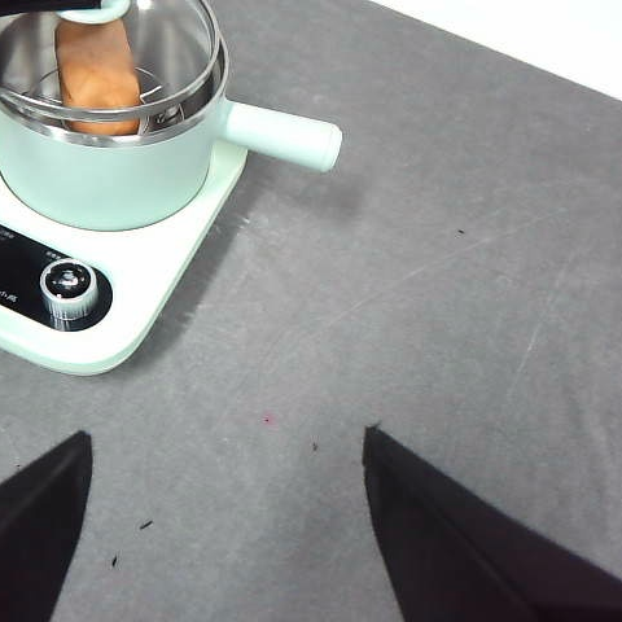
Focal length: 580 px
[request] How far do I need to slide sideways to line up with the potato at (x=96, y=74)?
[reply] Left 8.0 cm.
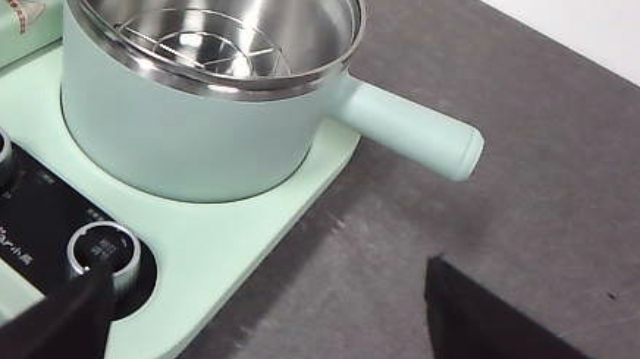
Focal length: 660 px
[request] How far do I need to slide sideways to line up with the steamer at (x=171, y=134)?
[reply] Left 4.8 cm.
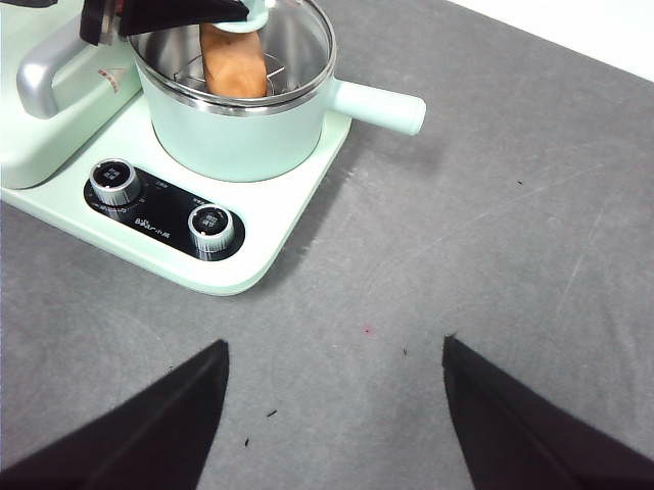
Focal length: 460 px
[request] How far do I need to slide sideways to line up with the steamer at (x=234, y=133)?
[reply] Left 7.6 cm.
